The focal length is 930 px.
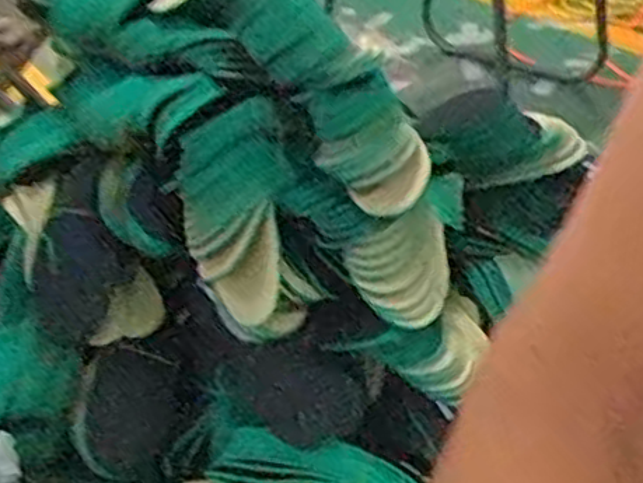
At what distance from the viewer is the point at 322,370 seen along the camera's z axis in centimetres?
92.9

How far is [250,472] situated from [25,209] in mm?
382

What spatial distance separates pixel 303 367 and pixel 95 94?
1.212 ft

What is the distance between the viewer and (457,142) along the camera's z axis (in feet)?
3.524

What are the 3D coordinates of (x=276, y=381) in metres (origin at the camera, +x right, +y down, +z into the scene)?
(-0.045, 0.142, 0.939)

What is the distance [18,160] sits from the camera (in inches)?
42.19

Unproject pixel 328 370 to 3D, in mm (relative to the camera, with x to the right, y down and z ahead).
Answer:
(7, 129, 929)

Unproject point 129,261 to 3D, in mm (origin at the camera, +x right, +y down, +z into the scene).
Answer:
(-196, 20, 946)

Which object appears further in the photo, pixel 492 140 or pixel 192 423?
pixel 492 140

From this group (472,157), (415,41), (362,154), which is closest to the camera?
(362,154)

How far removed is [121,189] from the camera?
925mm

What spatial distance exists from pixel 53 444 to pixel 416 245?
1.377 ft

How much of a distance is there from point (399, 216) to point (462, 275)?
0.590 ft

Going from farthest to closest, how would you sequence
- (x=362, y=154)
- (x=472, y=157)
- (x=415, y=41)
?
1. (x=415, y=41)
2. (x=472, y=157)
3. (x=362, y=154)

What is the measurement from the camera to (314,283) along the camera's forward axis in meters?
0.901

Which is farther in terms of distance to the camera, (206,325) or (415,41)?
(415,41)

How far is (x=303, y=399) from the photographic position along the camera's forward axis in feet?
3.090

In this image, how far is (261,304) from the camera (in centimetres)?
89.9

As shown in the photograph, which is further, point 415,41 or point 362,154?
point 415,41

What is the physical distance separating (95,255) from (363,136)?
295mm

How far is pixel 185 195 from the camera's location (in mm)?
874

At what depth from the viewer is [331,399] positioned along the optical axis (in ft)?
3.090

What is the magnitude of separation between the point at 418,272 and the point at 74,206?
36.0cm
